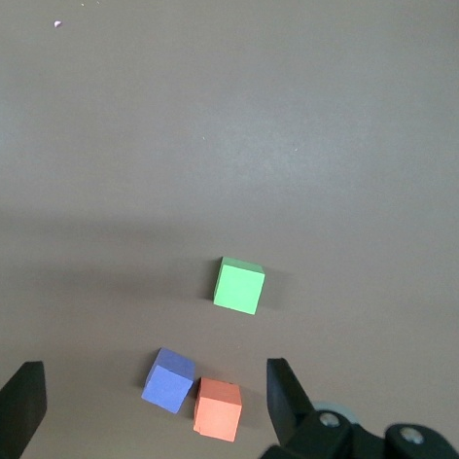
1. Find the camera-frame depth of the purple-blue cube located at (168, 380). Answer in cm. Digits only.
54.5
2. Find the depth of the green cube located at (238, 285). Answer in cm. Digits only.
52.4
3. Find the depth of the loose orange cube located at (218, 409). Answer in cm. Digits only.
55.0
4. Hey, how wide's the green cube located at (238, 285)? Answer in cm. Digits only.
6.5
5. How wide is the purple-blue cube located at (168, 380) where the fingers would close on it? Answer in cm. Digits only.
6.7
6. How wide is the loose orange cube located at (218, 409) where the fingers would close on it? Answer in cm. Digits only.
6.7
